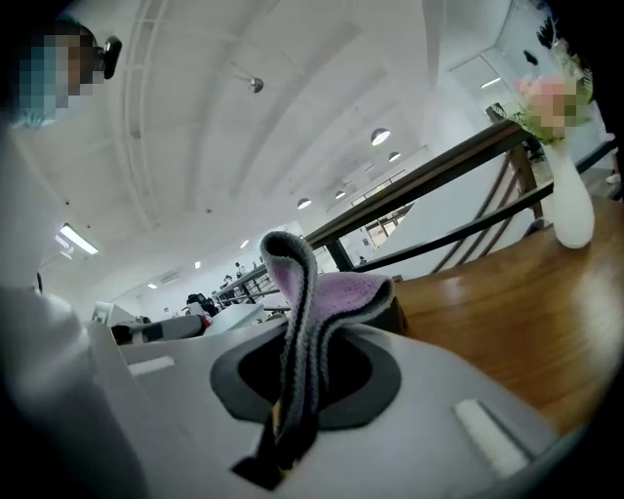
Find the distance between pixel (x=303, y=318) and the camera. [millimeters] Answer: 79
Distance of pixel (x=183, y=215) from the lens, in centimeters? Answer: 381.9
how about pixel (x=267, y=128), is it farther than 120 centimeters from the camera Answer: Yes.
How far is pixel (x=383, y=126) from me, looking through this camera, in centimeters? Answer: 359.3
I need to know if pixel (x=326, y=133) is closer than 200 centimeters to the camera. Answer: No.
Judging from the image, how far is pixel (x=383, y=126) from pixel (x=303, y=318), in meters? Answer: 5.699
